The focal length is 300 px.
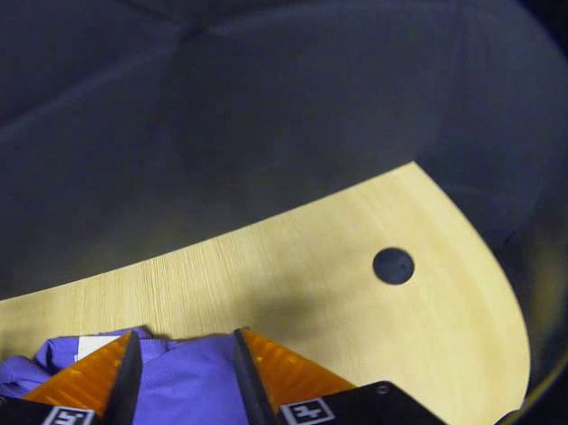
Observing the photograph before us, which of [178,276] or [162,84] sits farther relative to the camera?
[178,276]

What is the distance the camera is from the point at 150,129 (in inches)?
7.36

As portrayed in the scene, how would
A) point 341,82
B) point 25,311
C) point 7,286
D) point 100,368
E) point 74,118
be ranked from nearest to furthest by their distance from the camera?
point 100,368, point 74,118, point 341,82, point 7,286, point 25,311

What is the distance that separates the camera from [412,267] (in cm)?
34.1

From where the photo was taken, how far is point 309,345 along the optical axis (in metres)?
0.295

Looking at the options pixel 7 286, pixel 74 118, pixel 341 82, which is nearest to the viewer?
pixel 74 118

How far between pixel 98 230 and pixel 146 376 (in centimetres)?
20.9

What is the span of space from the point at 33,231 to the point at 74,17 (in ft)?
0.831

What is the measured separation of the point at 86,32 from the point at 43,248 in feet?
0.947

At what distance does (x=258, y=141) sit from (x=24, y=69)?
0.194m

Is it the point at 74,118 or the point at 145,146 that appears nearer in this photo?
the point at 74,118

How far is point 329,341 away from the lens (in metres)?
0.296

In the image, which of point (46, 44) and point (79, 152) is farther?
point (79, 152)

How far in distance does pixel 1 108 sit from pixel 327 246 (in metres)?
0.376

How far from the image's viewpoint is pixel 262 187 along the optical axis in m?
0.325

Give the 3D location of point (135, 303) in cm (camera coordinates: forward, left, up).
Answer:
(34.6, 19.6, -14.6)

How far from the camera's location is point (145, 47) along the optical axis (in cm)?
12.9

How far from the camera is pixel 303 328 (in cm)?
31.0

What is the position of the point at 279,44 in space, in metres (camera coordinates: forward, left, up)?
(0.168, -0.008, 0.126)

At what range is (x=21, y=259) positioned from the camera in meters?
0.252

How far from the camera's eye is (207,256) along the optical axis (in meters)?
0.389

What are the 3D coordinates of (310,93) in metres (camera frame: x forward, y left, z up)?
(0.221, -0.029, 0.107)

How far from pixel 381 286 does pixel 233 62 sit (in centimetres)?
30.4
